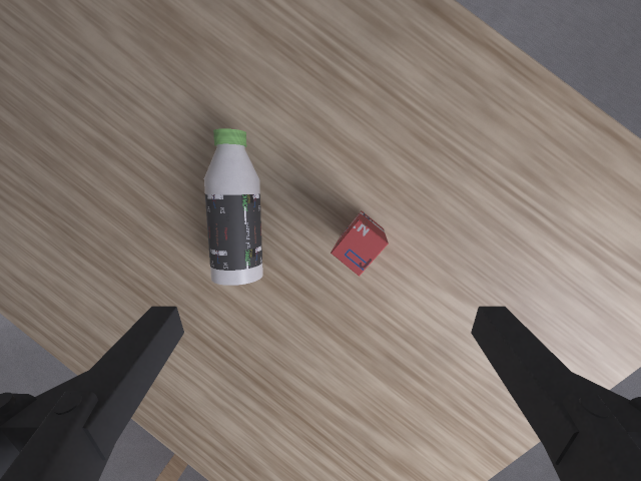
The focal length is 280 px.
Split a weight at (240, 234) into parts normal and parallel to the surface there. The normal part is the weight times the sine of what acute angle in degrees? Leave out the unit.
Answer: 52
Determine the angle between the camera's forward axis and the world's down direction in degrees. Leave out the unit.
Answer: 15
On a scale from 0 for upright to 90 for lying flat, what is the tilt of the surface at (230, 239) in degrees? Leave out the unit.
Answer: 73
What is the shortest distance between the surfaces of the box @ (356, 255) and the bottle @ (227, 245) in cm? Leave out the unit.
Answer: 8.0
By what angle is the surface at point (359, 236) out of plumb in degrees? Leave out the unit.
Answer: 90
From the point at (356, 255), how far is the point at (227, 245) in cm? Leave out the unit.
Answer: 12.4
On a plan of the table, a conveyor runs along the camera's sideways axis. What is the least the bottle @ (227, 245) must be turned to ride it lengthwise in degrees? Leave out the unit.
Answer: 90
